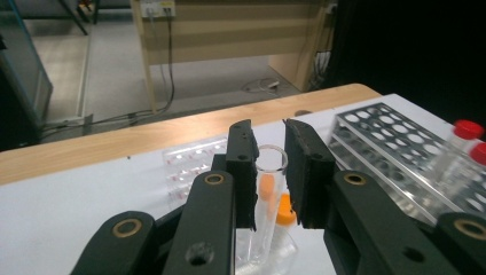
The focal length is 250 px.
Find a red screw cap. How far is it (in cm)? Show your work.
Location: (468, 130)
Edges: (468, 120), (468, 139)
Size in pixels = 139 - 120 = 19 px
True size ≈ 1.9 cm
Distance = focal length × true size / size in pixels = 250 × 1.9 / 19 = 25.0 cm
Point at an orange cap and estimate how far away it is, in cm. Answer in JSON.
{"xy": [285, 214], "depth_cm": 17.0}
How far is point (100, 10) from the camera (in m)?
3.660
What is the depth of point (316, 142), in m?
0.089
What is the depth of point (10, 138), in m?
1.153
